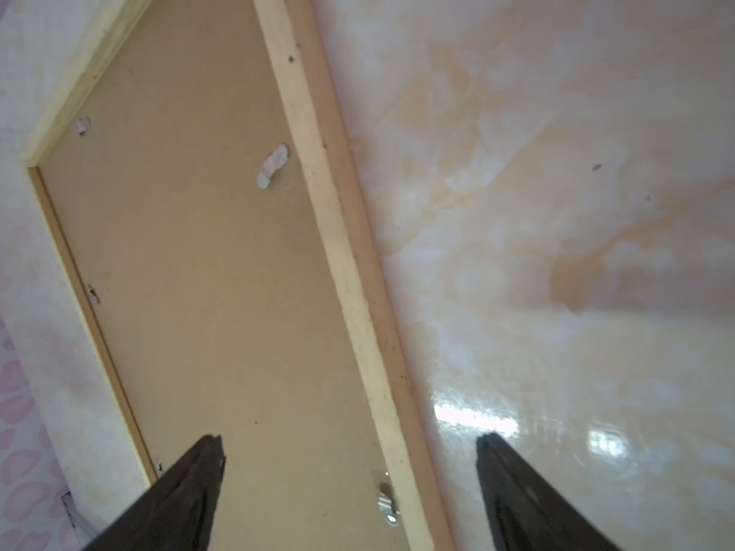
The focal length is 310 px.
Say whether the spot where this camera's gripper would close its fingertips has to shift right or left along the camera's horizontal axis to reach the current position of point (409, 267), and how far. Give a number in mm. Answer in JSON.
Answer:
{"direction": "right", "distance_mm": 26}

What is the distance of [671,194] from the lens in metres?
0.10

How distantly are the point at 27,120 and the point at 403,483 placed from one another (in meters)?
0.45

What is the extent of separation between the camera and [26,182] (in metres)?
0.31

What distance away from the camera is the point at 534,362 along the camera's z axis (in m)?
0.13

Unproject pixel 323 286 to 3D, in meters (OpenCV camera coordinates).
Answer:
(-0.024, 0.006, 0.166)

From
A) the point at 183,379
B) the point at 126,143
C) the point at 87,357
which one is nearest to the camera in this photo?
the point at 126,143

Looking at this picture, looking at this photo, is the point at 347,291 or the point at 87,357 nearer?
the point at 347,291

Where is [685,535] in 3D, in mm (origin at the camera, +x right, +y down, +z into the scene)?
(115, 88, 120)

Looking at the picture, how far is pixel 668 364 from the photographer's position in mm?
109

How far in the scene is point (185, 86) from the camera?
17.6 cm

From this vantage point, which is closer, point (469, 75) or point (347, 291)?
point (469, 75)

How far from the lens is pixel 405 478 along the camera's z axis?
159 millimetres

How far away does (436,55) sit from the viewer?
11.6 cm

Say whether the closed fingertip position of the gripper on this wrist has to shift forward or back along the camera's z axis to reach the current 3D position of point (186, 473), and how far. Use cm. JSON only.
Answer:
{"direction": "back", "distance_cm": 2.0}

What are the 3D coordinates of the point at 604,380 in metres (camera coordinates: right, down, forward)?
(0.086, 0.036, 0.118)

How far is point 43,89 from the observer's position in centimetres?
25.5

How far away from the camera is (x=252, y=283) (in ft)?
0.63

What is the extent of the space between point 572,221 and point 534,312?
0.03 metres

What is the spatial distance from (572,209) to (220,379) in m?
0.24

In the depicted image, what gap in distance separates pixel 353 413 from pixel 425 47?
16.9 centimetres

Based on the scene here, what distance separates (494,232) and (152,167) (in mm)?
225

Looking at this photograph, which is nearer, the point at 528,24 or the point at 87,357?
the point at 528,24

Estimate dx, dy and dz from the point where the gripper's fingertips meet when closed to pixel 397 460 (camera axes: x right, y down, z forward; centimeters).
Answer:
(2.3, 3.8, 6.5)

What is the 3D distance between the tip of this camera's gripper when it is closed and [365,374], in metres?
0.06

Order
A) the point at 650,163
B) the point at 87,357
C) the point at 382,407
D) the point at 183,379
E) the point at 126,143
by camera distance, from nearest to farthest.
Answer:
1. the point at 650,163
2. the point at 382,407
3. the point at 126,143
4. the point at 183,379
5. the point at 87,357

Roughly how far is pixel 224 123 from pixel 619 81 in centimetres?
17.3
